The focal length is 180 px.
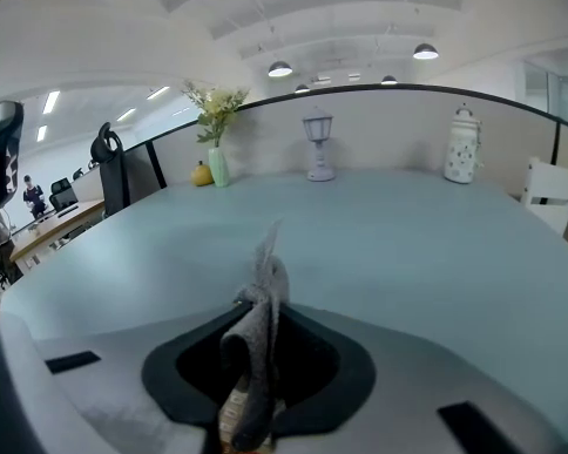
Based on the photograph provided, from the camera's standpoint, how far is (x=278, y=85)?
5027 mm

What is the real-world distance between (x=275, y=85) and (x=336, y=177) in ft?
21.531

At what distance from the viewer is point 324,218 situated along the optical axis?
0.986 ft

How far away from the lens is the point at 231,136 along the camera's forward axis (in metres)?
0.569

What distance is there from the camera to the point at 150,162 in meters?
0.716

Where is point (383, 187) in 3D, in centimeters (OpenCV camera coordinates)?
(23.3, -9.0, 38.5)

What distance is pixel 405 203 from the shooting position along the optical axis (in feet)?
1.011

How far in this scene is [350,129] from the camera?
0.478m

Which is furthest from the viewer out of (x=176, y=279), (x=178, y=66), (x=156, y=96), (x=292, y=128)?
(x=156, y=96)

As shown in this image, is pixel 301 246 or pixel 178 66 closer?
pixel 301 246

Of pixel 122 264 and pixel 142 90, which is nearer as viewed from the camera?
pixel 122 264

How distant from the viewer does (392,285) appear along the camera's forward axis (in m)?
0.167

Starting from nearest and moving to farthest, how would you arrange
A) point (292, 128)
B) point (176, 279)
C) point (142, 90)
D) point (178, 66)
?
point (176, 279) → point (292, 128) → point (178, 66) → point (142, 90)

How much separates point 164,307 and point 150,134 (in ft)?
18.279

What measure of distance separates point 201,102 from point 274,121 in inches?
9.18

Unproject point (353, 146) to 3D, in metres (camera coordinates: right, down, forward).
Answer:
(0.219, -0.245, 0.501)

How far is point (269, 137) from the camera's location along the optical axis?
0.547 meters

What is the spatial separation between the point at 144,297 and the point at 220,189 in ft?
1.371

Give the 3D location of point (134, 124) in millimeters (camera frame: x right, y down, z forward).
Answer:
(-3955, -2734, 3309)

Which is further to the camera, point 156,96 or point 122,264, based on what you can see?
point 156,96

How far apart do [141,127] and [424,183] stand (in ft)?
18.972

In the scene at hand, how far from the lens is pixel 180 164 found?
68.9 cm

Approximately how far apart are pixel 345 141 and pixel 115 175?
1.018 meters
